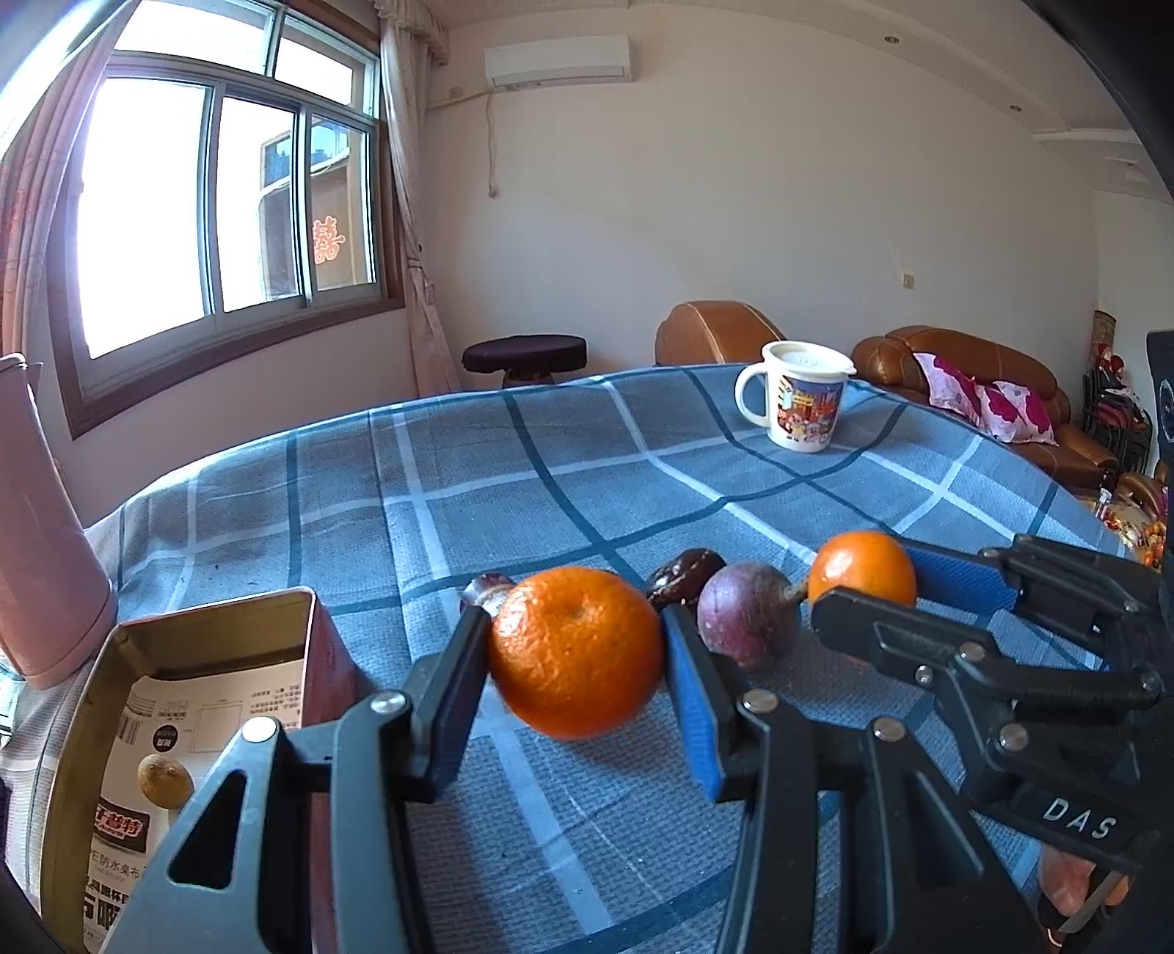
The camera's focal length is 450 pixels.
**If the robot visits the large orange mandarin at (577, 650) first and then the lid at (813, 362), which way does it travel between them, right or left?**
Right

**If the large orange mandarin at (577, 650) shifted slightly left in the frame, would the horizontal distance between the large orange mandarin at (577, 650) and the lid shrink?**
No

